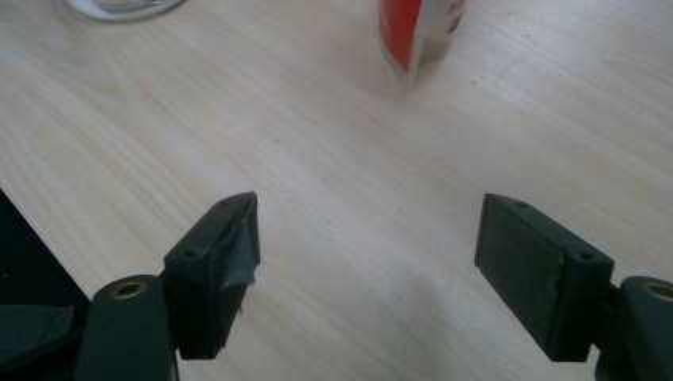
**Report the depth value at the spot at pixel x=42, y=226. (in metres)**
0.139

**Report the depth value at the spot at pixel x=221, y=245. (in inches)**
2.6

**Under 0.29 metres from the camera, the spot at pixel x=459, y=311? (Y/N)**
Y.

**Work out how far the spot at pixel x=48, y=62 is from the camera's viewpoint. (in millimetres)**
186

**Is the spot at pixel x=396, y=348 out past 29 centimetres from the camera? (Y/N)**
N.

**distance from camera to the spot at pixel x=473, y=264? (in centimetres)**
13.0

